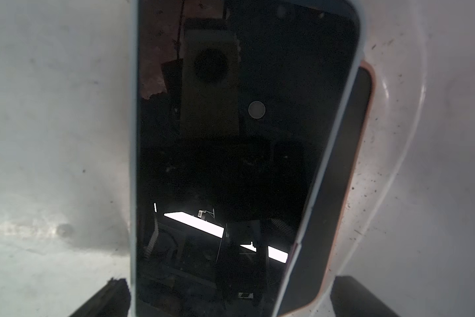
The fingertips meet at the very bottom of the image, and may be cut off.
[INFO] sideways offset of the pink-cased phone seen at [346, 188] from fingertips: Right by 6.6 centimetres.
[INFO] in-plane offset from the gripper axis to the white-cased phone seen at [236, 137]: Right by 0.3 centimetres / up by 6.1 centimetres.
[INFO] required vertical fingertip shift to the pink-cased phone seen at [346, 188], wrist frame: Up by 2.4 centimetres.
